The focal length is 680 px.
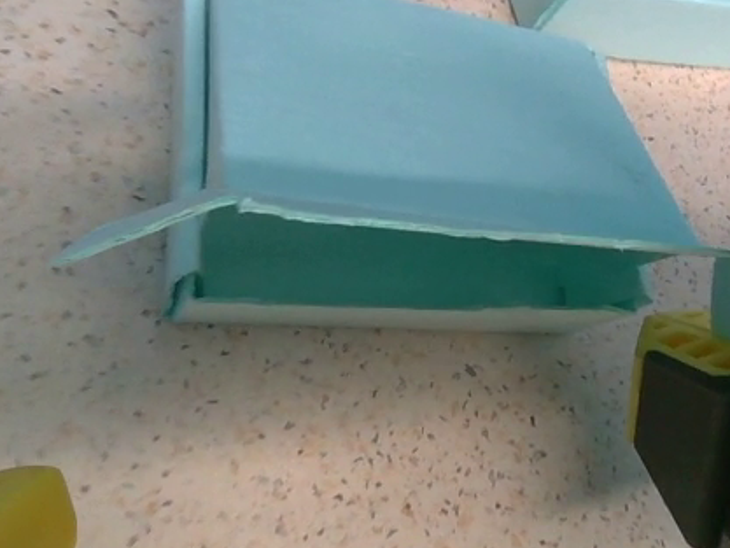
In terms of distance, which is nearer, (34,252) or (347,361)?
(34,252)

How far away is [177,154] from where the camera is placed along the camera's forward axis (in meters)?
0.205

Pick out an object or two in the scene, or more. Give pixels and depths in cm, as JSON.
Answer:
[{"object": "box", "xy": [400, 298], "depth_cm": 22.5}]

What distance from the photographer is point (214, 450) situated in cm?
20.4

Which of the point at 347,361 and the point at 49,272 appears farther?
the point at 347,361

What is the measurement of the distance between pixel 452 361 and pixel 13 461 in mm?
136

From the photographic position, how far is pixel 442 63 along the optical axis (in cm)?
21.6

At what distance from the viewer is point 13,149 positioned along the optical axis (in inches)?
8.26

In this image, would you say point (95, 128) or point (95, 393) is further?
point (95, 128)

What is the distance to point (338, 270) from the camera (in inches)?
8.75

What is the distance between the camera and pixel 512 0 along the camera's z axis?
0.984 ft

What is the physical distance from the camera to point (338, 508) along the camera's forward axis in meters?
0.210

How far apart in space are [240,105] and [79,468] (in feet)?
0.353

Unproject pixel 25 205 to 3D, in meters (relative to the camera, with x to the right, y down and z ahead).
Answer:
(-0.101, -0.020, 0.206)

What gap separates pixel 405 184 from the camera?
180 mm

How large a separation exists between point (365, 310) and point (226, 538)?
0.077 meters

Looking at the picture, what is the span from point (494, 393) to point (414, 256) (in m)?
0.057

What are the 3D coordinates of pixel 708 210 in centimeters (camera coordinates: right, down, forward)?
(15.9, -2.9, 30.7)
